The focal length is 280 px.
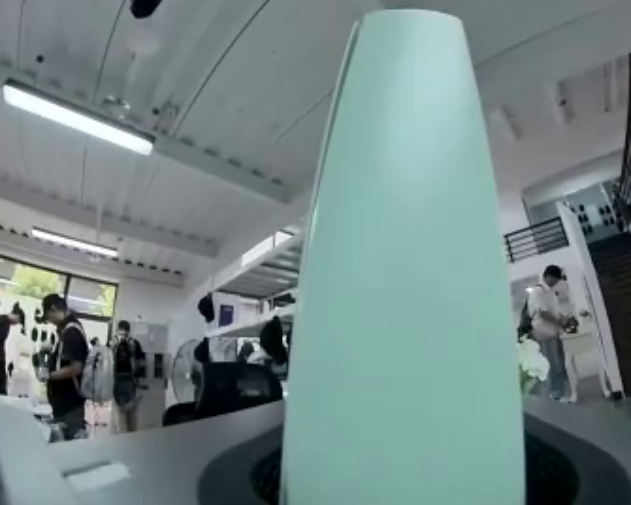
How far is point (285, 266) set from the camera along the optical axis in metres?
2.252

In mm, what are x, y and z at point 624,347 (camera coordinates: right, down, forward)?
(2712, 953, 1524)

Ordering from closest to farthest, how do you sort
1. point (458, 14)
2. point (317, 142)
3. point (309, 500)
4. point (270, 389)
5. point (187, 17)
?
point (309, 500) → point (270, 389) → point (458, 14) → point (187, 17) → point (317, 142)

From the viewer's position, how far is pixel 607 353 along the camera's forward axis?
5.428 ft

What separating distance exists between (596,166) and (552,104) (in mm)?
2118

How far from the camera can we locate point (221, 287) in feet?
8.798

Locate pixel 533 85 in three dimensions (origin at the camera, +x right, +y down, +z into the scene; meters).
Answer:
(1.286, -1.085, 1.261)

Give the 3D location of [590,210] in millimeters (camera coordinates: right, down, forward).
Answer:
(7190, -1161, 5198)

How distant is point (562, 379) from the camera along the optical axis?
2130 millimetres

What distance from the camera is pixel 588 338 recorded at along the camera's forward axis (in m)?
2.057

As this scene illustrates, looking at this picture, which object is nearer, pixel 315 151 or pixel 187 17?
pixel 187 17

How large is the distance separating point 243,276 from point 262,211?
1211 mm

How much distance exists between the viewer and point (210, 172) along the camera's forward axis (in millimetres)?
2536

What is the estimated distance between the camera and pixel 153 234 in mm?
3915

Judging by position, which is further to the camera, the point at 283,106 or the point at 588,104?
the point at 588,104

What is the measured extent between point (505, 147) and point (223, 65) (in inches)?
289.45

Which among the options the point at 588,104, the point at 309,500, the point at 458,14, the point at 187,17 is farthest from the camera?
the point at 588,104

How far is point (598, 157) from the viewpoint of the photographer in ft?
14.231

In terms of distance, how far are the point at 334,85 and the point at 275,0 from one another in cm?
67.9

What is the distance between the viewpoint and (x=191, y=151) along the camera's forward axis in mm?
2460

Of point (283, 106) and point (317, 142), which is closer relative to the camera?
point (283, 106)

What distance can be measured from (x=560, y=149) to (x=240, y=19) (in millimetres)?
7470

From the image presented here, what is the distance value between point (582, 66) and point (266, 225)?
3276 mm
